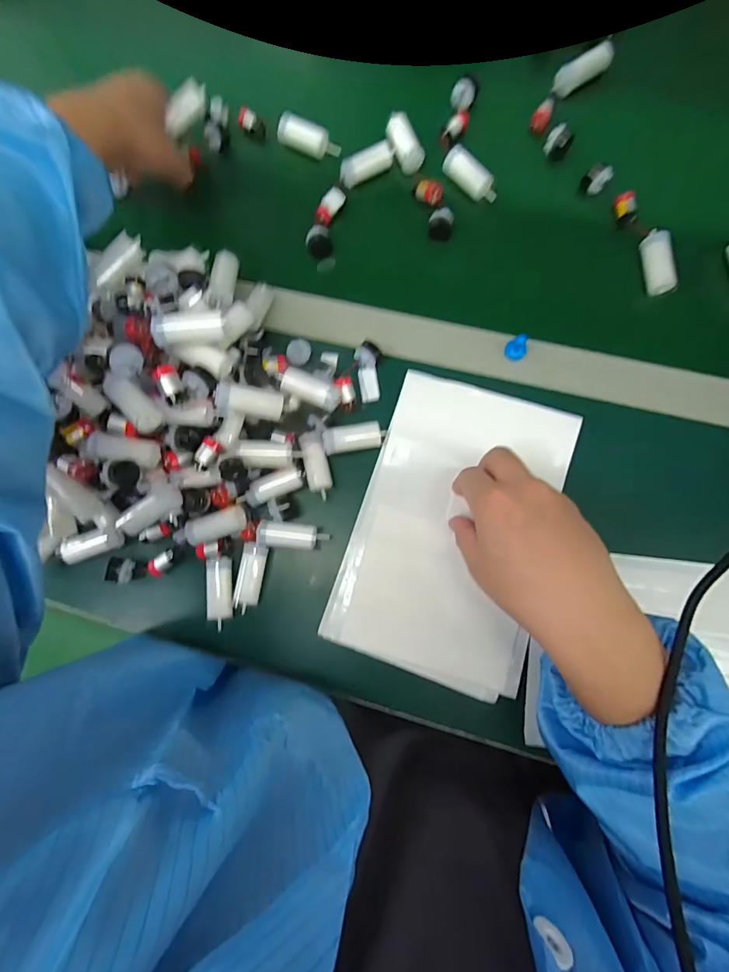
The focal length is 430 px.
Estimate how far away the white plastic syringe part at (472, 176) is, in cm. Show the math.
Edges: (446, 153), (494, 200)
Real size ≈ 6.2 cm
Size in pixels = √((494 - 446)² + (200 - 153)²) = 67 px
Depth = focal length × real size / size in pixels = 430 × 6.2 / 67 = 39.8 cm
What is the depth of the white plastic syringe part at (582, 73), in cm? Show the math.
Edges: (550, 91), (614, 49)
Real size ≈ 7.4 cm
Size in pixels = √((614 - 550)² + (91 - 49)²) = 77 px
Depth = focal length × real size / size in pixels = 430 × 7.4 / 77 = 41.3 cm
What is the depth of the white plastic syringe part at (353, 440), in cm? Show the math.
Edges: (322, 443), (384, 434)
Real size ≈ 5.4 cm
Size in pixels = √((384 - 322)² + (443 - 434)²) = 63 px
Depth = focal length × real size / size in pixels = 430 × 5.4 / 63 = 36.9 cm
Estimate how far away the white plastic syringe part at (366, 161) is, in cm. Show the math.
Edges: (339, 180), (393, 153)
Real size ≈ 6.0 cm
Size in pixels = √((393 - 339)² + (180 - 153)²) = 60 px
Depth = focal length × real size / size in pixels = 430 × 6.0 / 60 = 43.0 cm
